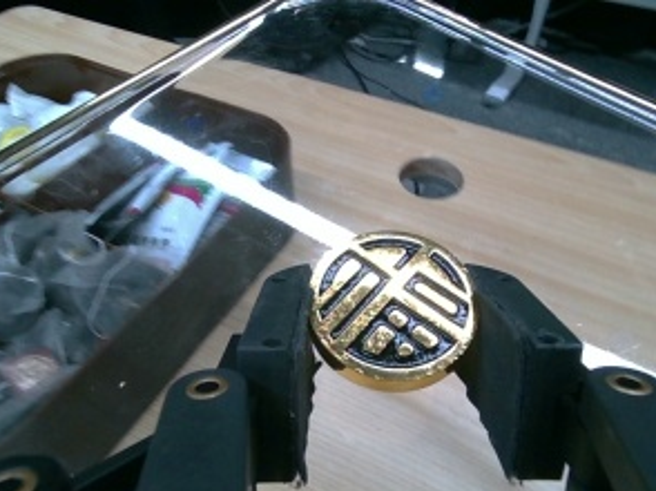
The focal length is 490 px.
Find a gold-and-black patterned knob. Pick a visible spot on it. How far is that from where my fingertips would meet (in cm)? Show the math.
Where the fingertips would meet: at (383, 304), depth: about 11.2 cm
Gold-and-black patterned knob: at (393, 320), depth: about 9.1 cm
Forward = object depth - fingertip depth = 9.1 - 11.2 = -2.1 cm
Right of the fingertips: about 0.0 cm
Down from the fingertips: about 0.1 cm
Total distance = sqrt(forward^2 + right^2 + down^2) = sqrt((-2.1)^2 + 0.0^2 + 0.1^2) = 2.1 cm
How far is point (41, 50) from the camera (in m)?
0.500
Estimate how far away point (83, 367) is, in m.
0.201
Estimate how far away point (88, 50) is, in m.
0.501
